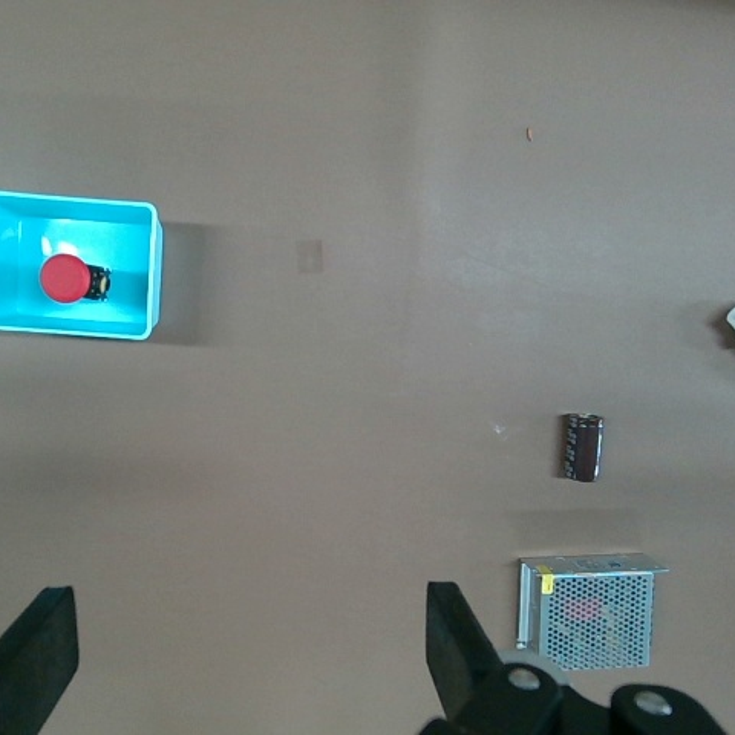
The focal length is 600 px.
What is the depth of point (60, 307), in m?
0.539
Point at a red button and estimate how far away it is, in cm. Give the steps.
Position in the image: (65, 274)
Endpoints: (40, 278), (89, 278)
Size in pixels = 89 − 40 = 49 px
Real size ≈ 3.7 cm
Depth = focal length × real size / size in pixels = 600 × 3.7 / 49 = 45.3 cm
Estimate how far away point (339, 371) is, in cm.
56.0
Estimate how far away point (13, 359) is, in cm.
54.4
